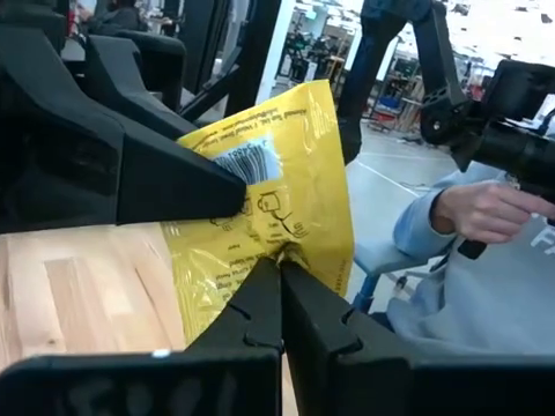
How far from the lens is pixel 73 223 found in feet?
0.36

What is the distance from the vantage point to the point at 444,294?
0.71 meters

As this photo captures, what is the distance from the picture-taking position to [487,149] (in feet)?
1.41

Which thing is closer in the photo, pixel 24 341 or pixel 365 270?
pixel 24 341

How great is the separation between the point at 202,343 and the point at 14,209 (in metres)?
0.09

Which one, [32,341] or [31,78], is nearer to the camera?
[31,78]

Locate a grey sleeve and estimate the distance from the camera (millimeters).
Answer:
(431,231), 646 millimeters

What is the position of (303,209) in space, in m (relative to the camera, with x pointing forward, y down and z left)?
(0.103, 0.000, -0.007)

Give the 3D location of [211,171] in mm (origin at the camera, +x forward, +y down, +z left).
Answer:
(107, -10, 19)

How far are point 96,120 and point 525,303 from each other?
692mm

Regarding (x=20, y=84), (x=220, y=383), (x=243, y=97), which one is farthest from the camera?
(x=243, y=97)

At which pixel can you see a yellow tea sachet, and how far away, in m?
(280, 198), 0.105 m

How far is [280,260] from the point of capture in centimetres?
10.7

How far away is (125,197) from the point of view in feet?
0.35

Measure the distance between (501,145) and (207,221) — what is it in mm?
416

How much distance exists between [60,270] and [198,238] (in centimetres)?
35.8

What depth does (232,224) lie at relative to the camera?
111 mm

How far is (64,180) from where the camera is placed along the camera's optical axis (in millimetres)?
108

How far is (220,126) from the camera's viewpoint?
4.29 inches
